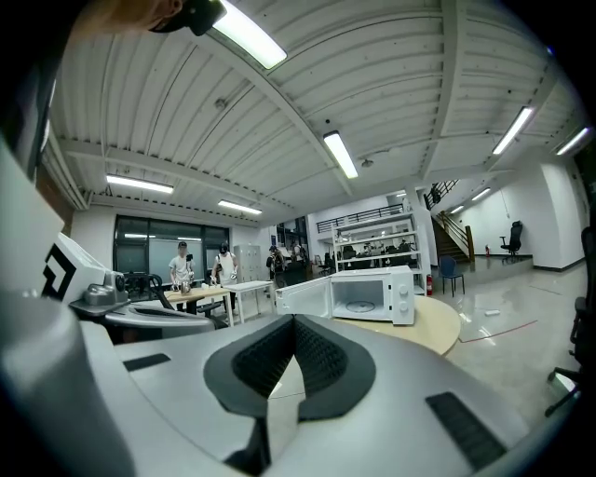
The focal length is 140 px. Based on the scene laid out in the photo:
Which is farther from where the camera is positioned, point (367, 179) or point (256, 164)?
point (367, 179)

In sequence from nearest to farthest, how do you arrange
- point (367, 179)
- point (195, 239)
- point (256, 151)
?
point (256, 151), point (367, 179), point (195, 239)

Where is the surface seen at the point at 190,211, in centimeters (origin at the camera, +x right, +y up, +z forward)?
(-306.3, 96.8, 349.8)

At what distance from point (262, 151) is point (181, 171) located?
1.449 metres

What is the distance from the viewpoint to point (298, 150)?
82.08 inches

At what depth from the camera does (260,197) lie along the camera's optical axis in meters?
3.399

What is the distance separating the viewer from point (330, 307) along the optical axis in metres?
0.751

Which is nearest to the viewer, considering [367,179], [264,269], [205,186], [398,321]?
[398,321]

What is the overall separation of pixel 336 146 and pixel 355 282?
5.660 feet

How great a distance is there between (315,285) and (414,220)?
11.336ft

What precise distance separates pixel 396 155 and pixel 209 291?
4.212 meters

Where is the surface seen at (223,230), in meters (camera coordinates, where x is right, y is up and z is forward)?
(-2.517, 0.477, 4.642)

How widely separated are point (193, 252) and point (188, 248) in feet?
0.608

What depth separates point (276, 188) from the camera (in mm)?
3267

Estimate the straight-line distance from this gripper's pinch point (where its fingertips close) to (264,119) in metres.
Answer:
2.148

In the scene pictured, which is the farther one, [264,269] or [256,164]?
[264,269]

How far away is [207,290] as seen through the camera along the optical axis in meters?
2.074

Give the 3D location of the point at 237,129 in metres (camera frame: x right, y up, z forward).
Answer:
(-0.769, 1.545, 1.497)

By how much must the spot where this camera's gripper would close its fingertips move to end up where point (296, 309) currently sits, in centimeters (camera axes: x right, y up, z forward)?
(1.3, -23.5, 47.8)

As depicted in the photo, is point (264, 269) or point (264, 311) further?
point (264, 269)

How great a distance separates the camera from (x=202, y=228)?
162.22 inches

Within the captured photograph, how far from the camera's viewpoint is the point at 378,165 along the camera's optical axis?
251.1 centimetres

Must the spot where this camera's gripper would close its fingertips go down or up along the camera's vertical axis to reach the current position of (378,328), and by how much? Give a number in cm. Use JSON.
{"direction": "down", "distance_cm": 34.5}

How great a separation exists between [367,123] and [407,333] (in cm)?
245.9

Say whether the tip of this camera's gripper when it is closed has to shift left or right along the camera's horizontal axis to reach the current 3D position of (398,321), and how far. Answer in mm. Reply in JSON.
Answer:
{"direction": "right", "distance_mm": 478}

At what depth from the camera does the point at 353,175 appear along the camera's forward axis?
232.0 centimetres

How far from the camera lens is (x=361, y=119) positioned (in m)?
1.478
